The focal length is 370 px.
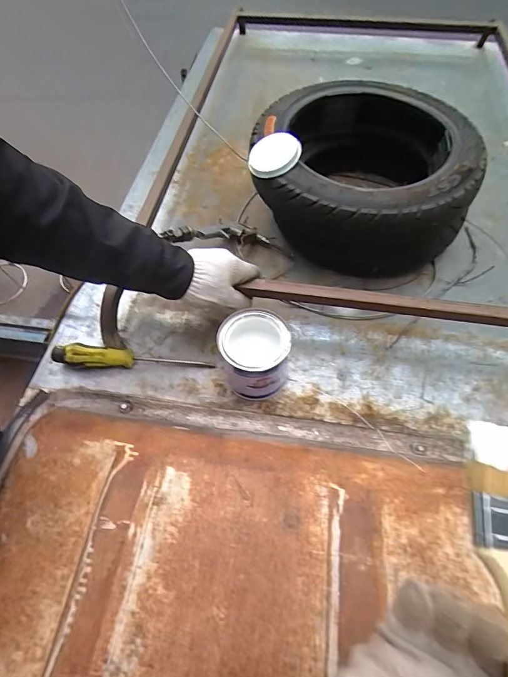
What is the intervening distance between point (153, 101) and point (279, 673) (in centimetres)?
95.6

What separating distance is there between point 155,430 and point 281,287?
0.252 m

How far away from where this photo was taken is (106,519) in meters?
0.370

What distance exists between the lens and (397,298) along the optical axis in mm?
499

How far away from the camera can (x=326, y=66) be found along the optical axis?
1.005m

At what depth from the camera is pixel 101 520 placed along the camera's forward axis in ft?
1.213

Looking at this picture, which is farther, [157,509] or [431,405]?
[431,405]

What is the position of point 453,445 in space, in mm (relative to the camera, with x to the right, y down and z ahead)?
(254, 137, 467)

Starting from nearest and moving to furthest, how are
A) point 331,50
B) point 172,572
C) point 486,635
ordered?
point 486,635 < point 172,572 < point 331,50

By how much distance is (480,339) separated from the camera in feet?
1.821

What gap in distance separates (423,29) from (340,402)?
3.350 feet

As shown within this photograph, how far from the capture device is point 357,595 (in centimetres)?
32.9

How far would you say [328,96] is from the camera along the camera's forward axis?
0.641 metres

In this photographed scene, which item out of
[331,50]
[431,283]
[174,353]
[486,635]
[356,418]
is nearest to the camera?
[486,635]

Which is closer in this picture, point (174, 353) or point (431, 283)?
point (174, 353)

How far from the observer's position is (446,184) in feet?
1.663

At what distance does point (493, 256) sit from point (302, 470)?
514mm

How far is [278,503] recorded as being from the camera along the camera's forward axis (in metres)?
0.381

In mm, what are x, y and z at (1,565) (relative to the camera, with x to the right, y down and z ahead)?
(-246, 222, 358)

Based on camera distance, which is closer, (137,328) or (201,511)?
(201,511)

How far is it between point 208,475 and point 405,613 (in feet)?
0.759

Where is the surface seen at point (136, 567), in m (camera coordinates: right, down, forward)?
(-0.112, 0.219, 0.352)

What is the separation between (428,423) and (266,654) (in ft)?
1.061
